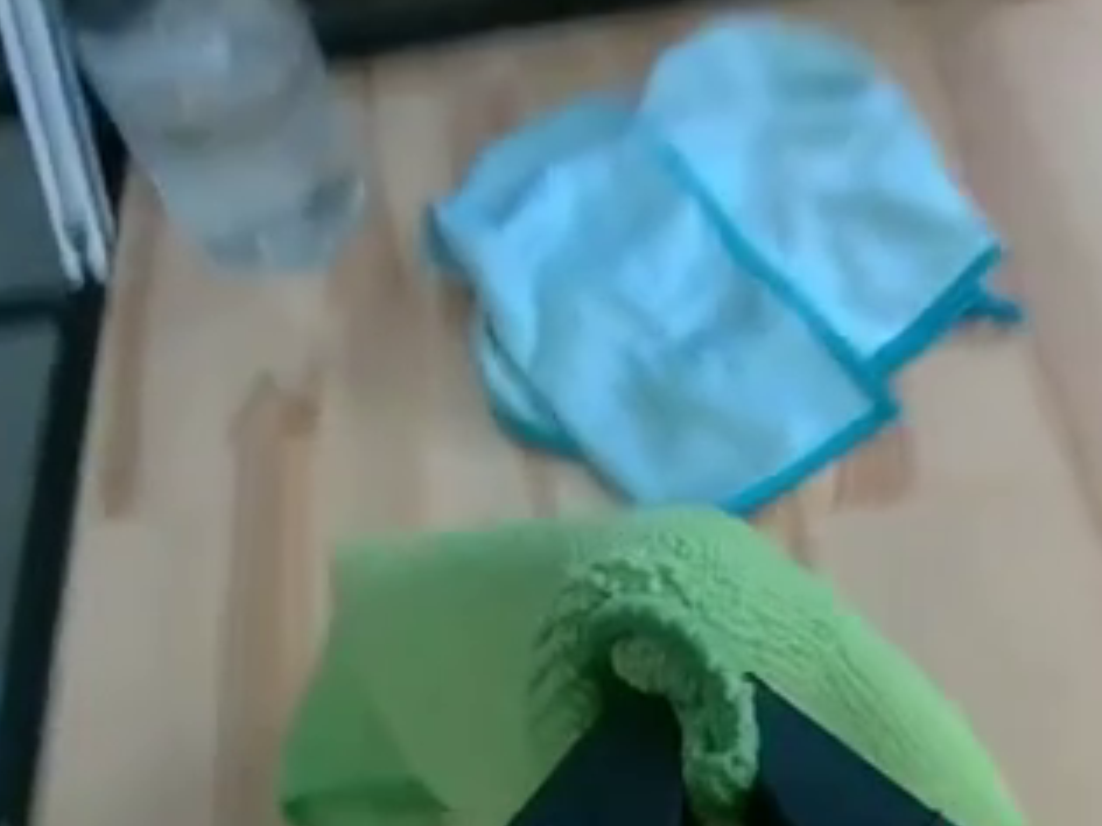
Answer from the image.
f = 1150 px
1. Let's figure out how wide the pale blue microfiber towel located at column 722, row 243 is.
about 21 centimeters
